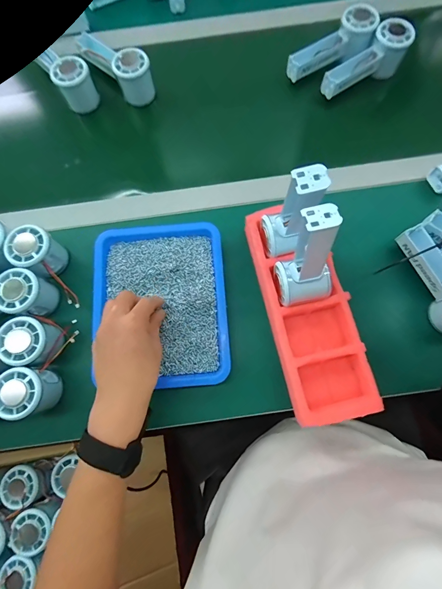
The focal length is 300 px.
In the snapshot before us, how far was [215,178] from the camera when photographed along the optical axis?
68.2 centimetres

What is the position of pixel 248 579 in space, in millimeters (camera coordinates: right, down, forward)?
(19, 192, 204)

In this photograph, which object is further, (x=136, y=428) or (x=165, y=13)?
(x=165, y=13)

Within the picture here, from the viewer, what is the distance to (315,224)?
0.886 ft

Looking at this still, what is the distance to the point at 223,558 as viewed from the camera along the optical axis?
233 mm

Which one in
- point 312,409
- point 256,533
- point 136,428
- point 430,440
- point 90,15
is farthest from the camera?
point 90,15

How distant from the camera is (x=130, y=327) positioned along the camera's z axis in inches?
12.55

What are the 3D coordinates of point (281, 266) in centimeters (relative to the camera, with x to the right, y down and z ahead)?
(7.3, -3.4, 36.6)

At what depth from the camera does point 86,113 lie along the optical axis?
52.5 cm

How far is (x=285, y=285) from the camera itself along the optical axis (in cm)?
35.8

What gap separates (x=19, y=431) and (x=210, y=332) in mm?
270

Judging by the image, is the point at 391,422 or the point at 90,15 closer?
the point at 391,422

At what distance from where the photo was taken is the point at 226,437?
537 mm

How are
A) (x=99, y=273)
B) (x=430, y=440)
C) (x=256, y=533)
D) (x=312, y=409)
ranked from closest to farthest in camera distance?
(x=256, y=533), (x=312, y=409), (x=99, y=273), (x=430, y=440)

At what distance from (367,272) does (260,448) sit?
30.4 centimetres

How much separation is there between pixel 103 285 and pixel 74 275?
0.073 meters

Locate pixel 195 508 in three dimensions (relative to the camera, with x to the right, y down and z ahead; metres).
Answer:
(-0.043, 0.356, 0.504)

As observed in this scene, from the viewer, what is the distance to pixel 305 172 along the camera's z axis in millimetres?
282

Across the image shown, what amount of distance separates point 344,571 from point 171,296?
31.8 cm

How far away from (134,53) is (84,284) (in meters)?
0.368

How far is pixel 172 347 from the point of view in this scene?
395 mm

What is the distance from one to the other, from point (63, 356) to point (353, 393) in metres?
0.381

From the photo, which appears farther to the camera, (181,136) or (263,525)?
(181,136)
